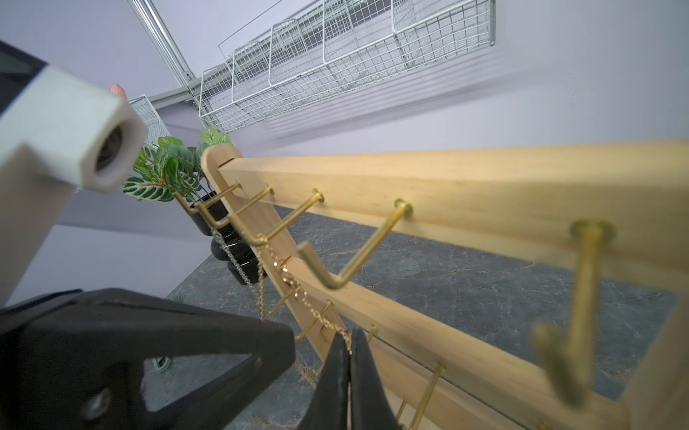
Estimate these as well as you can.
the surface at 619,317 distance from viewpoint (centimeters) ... 25.4
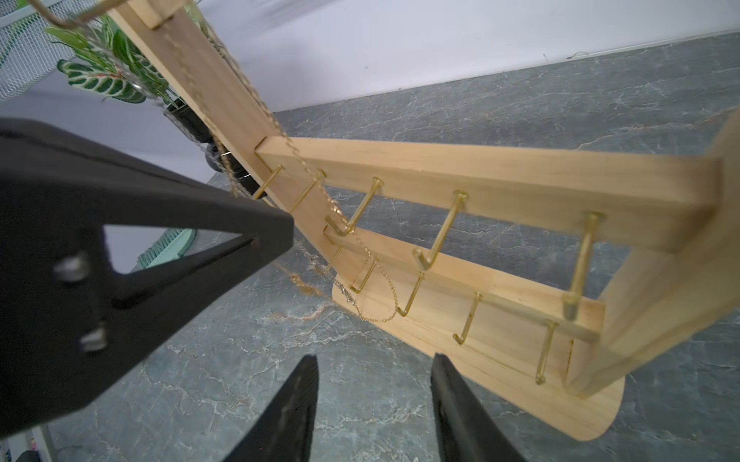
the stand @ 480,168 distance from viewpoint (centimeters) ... 8.8
